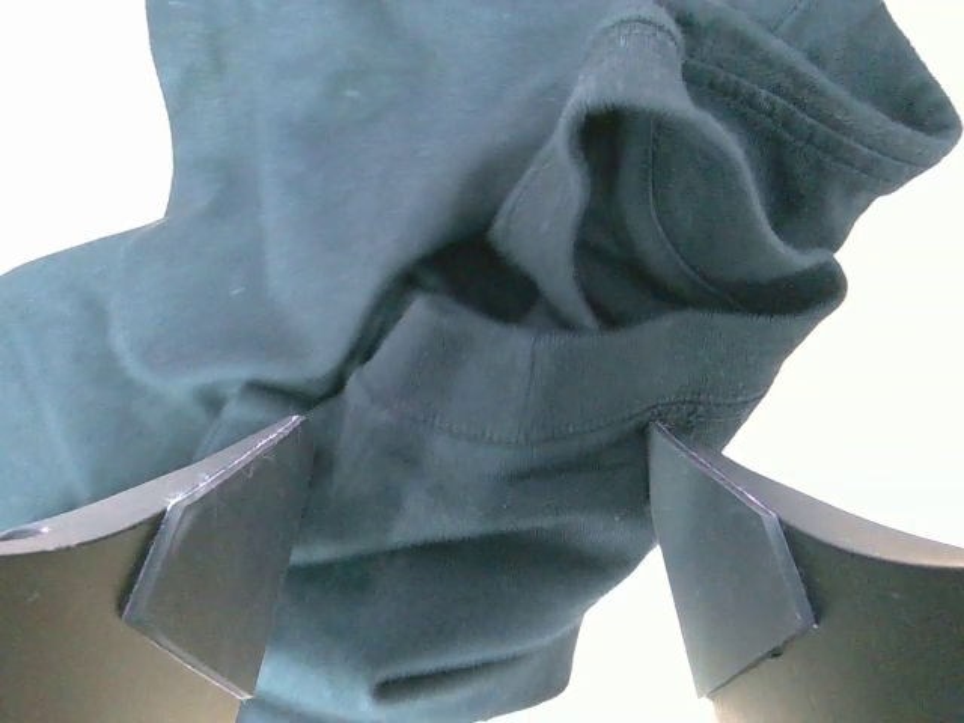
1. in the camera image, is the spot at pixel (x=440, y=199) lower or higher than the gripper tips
higher
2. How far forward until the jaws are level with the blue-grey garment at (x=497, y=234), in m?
approx. 0.032 meters
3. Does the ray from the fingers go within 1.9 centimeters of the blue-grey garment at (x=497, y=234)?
no
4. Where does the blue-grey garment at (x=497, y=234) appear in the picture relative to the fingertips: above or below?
above
